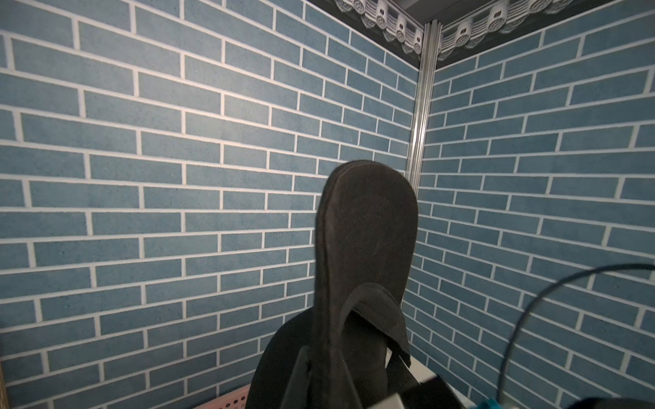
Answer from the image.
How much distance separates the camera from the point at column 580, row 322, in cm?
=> 44.7
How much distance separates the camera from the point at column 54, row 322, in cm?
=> 34.3
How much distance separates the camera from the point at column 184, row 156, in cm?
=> 39.6
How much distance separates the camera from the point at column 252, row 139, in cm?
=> 45.8
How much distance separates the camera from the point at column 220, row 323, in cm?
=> 49.1
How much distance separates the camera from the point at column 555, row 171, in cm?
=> 47.1
